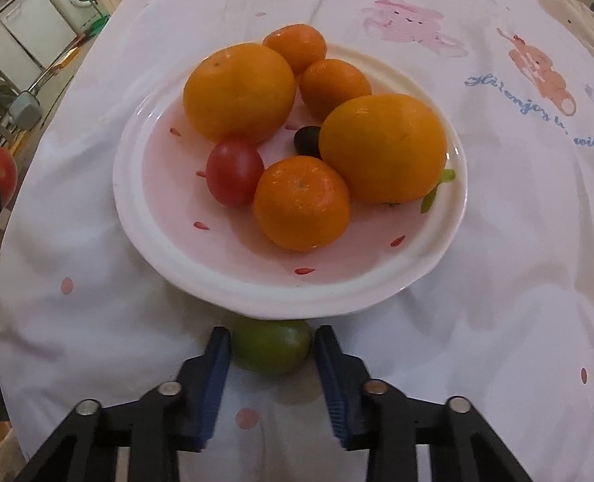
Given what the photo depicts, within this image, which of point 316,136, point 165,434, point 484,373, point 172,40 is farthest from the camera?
point 172,40

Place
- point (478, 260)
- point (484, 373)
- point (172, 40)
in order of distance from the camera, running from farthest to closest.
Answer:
point (172, 40)
point (478, 260)
point (484, 373)

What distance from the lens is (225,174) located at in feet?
0.429

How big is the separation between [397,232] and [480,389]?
9.0cm

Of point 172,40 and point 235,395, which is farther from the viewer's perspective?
point 172,40

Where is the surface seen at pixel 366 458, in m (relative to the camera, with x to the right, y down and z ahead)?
(0.032, 0.091, 0.093)

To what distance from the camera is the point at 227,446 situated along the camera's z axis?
9.9cm

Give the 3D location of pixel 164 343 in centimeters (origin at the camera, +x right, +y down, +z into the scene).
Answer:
(-6.2, 4.8, 11.8)

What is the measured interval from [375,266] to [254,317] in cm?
5.7

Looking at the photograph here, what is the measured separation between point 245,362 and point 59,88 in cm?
207.8

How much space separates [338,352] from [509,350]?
0.325 ft

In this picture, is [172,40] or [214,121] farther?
[172,40]

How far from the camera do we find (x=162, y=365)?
11.4 centimetres

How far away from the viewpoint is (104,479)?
40mm

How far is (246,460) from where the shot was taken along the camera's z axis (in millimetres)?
95

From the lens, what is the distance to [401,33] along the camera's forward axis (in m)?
0.208

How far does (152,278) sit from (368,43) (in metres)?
0.245

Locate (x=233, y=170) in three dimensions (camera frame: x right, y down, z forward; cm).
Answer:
(-3.0, -3.4, 13.0)

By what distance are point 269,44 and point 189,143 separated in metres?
0.083

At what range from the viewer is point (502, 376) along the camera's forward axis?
10.4cm

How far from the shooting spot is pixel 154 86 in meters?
0.176

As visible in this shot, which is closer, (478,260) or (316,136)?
(478,260)

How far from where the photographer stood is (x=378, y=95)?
0.118 meters
